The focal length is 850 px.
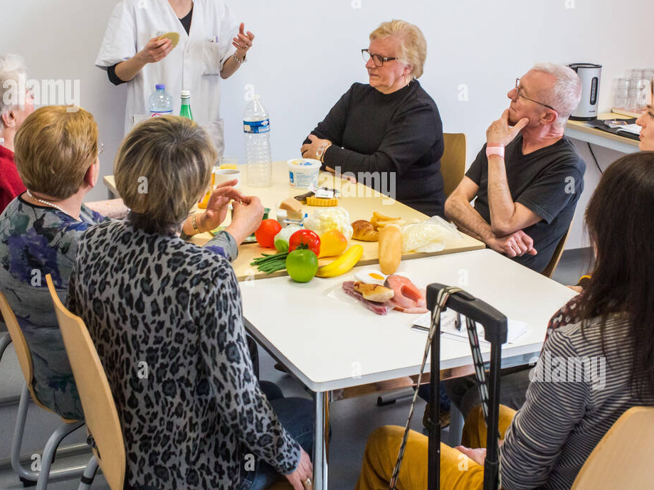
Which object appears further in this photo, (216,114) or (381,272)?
(216,114)

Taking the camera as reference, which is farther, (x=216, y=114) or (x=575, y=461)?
(x=216, y=114)

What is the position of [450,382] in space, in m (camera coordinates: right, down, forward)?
(0.37, 0.40, 2.52)

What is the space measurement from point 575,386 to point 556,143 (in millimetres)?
1553

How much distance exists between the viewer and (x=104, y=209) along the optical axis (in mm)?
2737

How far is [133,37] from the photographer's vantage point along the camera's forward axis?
140 inches

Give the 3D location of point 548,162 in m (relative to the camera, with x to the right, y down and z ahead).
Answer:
(0.72, -0.27, 2.74)

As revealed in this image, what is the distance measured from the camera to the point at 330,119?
359 centimetres

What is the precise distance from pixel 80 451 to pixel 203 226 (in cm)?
92

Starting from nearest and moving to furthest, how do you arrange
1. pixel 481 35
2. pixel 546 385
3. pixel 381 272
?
1. pixel 546 385
2. pixel 381 272
3. pixel 481 35

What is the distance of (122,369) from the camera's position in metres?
1.66

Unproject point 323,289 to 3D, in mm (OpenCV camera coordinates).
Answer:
(-9, 114, 2221)

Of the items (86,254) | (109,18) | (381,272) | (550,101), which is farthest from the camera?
(109,18)

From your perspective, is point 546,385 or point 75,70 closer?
point 546,385

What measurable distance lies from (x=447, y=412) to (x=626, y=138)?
210 centimetres

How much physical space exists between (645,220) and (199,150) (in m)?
0.85

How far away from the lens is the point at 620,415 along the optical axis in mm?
1360

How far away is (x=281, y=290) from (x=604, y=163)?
126 inches

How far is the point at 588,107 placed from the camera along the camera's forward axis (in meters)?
4.50

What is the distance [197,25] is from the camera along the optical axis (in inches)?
144

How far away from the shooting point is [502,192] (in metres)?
2.71

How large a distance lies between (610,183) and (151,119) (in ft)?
2.98

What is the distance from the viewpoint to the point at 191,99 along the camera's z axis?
3.76 m
